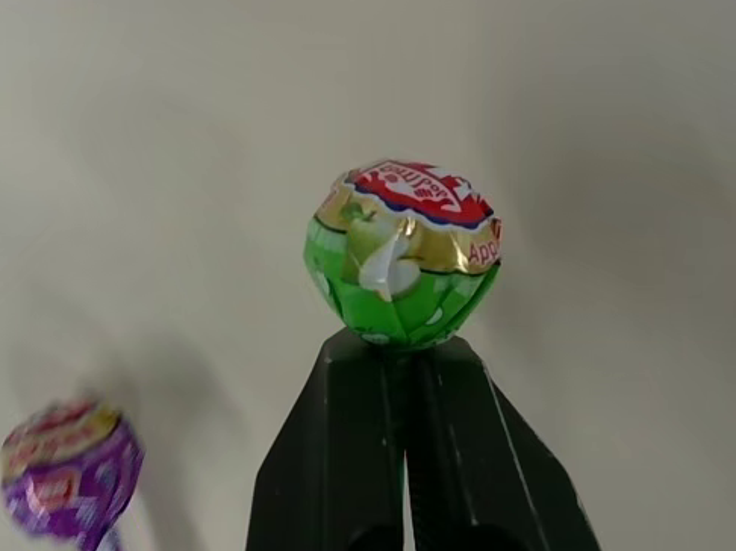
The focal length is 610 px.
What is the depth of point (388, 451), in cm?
6.6
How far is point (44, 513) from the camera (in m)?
0.141
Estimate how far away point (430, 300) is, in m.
0.075
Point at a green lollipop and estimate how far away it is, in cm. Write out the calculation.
Position in the image: (403, 236)
Endpoints: (346, 323), (456, 176)
Apparent size = √((456 − 346)² + (323 − 176)²) = 184 px
True size ≈ 2.4 cm
Distance from the camera = focal length × true size / apparent size = 610 × 2.4 / 184 = 8.0 cm
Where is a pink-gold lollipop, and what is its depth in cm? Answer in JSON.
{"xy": [73, 456], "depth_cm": 14.5}
